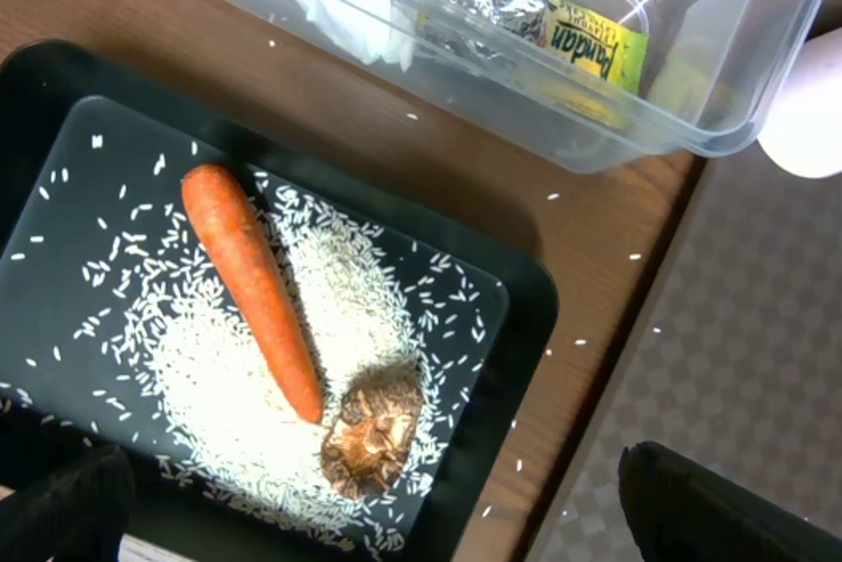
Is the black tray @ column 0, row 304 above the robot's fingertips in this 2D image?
Yes.
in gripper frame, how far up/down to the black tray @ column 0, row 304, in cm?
Down: 4.7cm.
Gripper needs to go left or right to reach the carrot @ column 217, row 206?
Left.
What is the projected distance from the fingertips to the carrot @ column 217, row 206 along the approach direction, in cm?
Around 16.0cm.
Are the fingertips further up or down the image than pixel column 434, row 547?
Up.
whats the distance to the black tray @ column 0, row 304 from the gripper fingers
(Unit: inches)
Around 9.7in.
